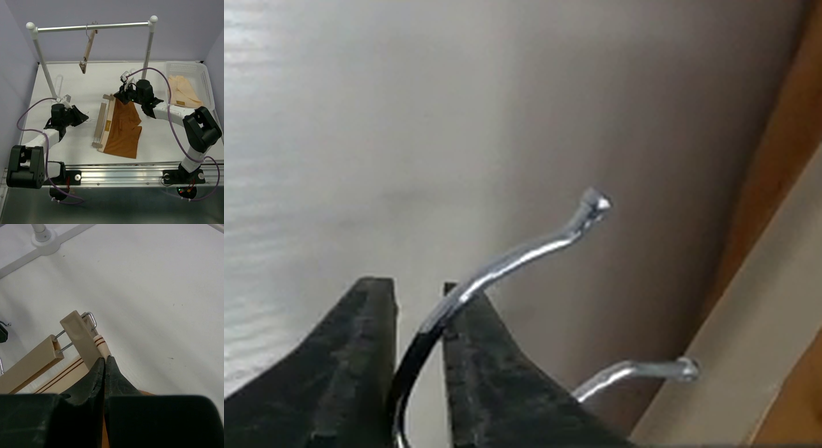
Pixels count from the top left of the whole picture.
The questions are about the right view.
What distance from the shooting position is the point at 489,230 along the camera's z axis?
24.1 cm

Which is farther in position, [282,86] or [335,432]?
[282,86]

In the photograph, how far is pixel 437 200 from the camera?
22.7cm

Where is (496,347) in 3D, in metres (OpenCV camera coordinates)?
(-0.003, 0.015, 0.110)

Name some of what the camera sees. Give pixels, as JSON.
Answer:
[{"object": "wire hook", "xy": [510, 262]}]

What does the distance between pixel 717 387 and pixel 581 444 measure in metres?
0.110

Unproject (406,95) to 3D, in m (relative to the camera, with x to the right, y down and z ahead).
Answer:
(-0.028, -0.031, 0.217)

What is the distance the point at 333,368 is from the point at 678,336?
0.221m

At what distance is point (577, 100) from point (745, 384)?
10.4cm

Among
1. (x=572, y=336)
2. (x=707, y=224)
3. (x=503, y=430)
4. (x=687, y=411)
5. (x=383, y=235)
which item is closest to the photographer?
(x=503, y=430)

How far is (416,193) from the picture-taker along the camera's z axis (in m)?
0.222

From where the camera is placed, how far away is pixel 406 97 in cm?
21.7

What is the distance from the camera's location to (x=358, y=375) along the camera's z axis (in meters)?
0.102

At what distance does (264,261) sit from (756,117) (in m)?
0.205

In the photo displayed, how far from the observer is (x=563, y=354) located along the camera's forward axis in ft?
0.875

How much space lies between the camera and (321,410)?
90 mm

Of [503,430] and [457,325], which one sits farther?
[457,325]

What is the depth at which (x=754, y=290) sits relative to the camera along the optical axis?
0.181 metres
